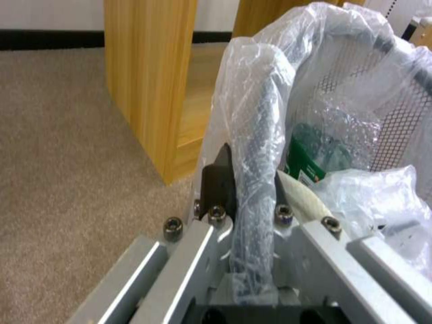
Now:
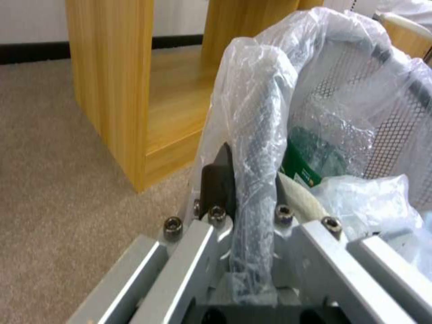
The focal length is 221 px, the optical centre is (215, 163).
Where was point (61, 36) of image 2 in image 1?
[98, 25]
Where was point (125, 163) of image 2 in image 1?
[155, 154]
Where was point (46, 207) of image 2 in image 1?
[78, 190]
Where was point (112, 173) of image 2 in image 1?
[141, 162]
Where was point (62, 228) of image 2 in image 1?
[93, 213]
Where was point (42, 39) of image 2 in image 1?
[78, 27]
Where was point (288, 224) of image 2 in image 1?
on the gripper
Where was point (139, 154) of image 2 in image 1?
[170, 145]
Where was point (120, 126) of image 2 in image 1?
[153, 115]
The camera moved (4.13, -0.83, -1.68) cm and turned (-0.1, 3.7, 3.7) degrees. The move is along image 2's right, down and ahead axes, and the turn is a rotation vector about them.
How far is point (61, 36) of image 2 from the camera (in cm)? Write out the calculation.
Match in image 1: (98, 25)
Lens distortion: small, but non-square pixels can throw off triangulation
Depth by eye ≈ 83.2 cm
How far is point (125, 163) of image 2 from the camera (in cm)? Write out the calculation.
Match in image 1: (155, 154)
Lens distortion: small
Corrected for the turn = (155, 154) rotated by (0.1, -3.7, -3.7) degrees = (139, 158)
Disparity in x = 139 − 125 = 14 px
Pixels from centre = 139 − 215 = -76 px
Depth = (focal length × move right − pixels from centre × move ahead) ÷ disparity = (221 × 4.13 − (-76) × (-1.68)) ÷ 14 = (912.73 − 127.68) ÷ 14 = 785.05 ÷ 14 = 56.1 cm
